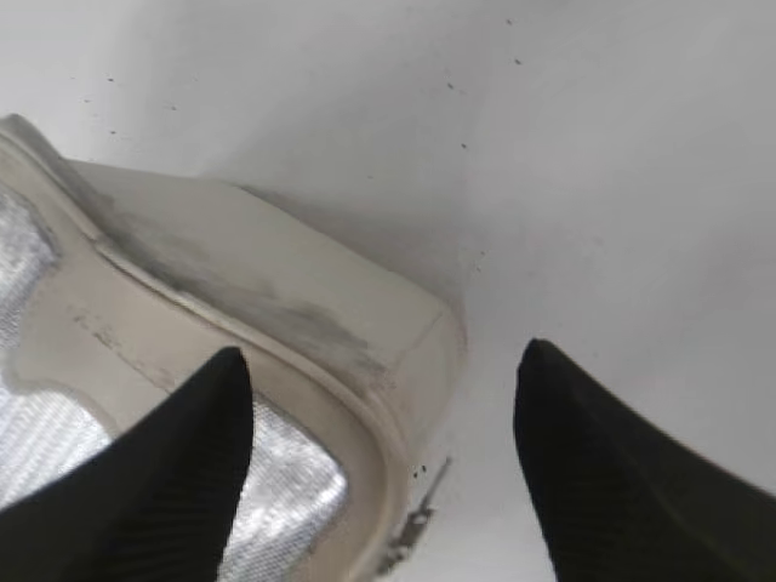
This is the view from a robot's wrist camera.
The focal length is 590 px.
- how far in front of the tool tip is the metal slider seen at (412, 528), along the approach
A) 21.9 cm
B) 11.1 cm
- B
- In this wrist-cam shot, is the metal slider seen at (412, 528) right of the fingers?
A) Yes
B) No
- A
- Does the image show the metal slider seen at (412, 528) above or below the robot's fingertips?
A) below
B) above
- A
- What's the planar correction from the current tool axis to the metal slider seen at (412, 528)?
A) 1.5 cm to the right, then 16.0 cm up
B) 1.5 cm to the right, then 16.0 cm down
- B
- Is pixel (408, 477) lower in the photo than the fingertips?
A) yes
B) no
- A
